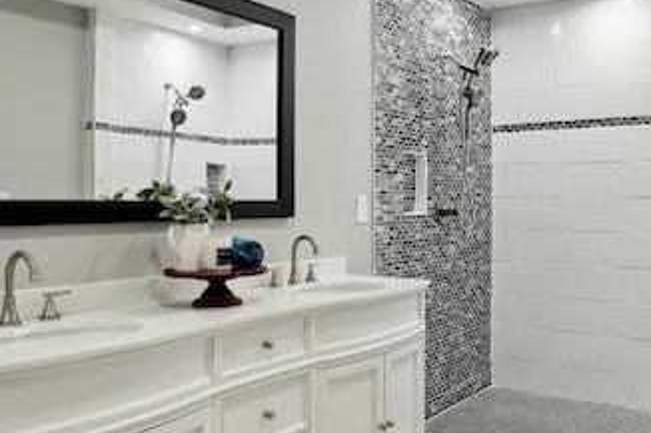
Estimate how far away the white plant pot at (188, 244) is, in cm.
213.1
